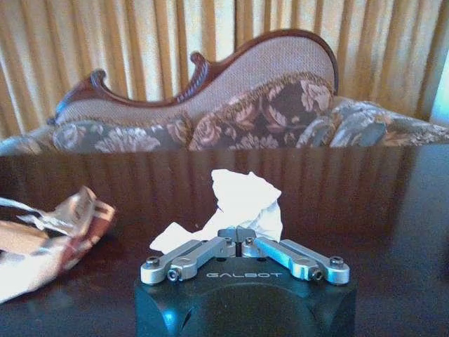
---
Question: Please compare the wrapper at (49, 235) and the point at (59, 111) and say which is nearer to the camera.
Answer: the wrapper at (49, 235)

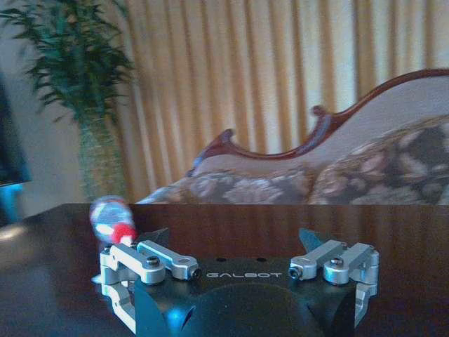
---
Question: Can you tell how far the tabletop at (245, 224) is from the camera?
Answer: 0.47 m

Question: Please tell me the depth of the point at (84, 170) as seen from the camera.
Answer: 2.06 m

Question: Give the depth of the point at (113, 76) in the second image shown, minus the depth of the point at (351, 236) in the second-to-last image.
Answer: 1.81 m

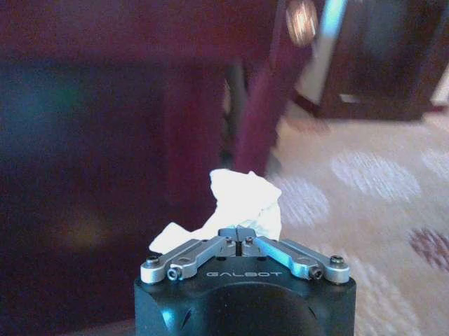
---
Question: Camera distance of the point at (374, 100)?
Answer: 1.94 m

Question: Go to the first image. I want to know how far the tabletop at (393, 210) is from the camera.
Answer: 0.30 m

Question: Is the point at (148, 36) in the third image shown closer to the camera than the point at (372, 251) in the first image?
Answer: no

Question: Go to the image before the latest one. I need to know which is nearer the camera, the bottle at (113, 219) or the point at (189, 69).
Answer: the bottle at (113, 219)

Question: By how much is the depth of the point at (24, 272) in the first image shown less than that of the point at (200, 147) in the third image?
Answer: 0.67 m

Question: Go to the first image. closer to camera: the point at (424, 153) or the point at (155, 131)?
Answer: the point at (424, 153)

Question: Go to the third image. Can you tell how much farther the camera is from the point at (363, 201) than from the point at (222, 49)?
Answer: 0.85 m

